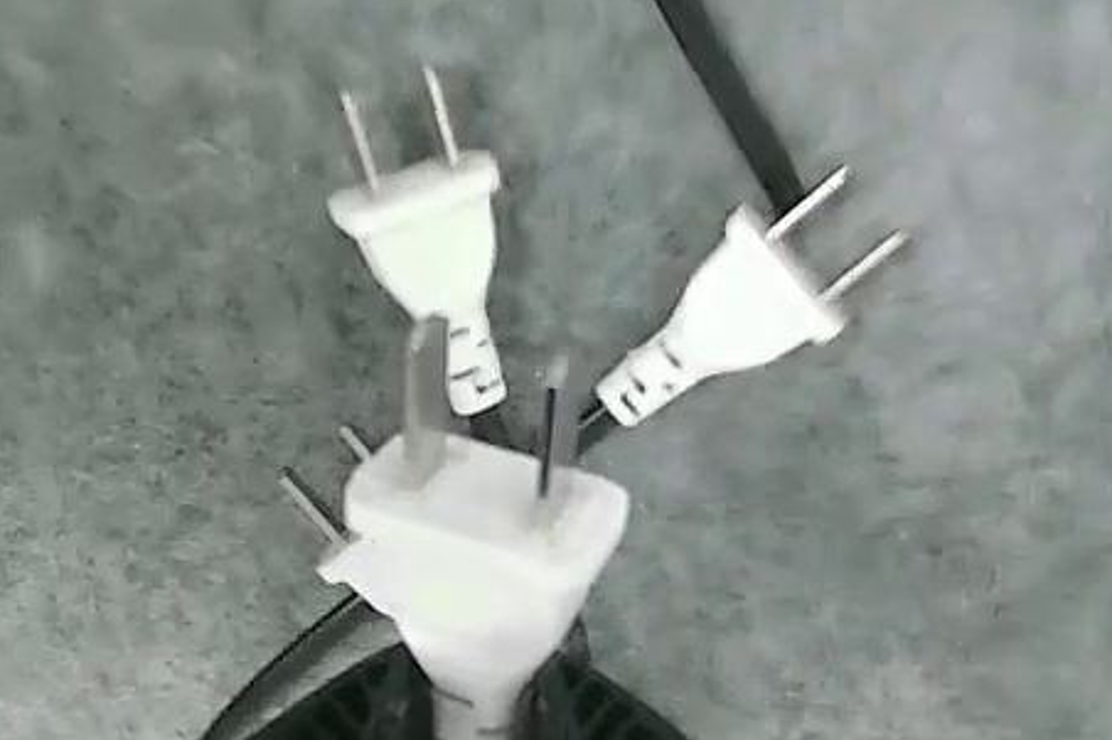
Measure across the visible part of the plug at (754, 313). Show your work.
Physical size ≈ 2.1 cm
Opposite edges: (698, 268), (799, 348)
Size in the image = √((799 − 698)² + (348 − 268)²) = 129 px
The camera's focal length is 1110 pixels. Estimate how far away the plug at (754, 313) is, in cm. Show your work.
Depth = focal length × physical size / size in the image = 1110 × 2.1 / 129 = 18.1 cm
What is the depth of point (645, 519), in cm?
20.3
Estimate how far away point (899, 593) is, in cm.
21.2
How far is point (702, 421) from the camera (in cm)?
19.5
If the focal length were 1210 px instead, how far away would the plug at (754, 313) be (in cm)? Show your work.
Depth = focal length × physical size / size in the image = 1210 × 2.1 / 129 = 19.7 cm
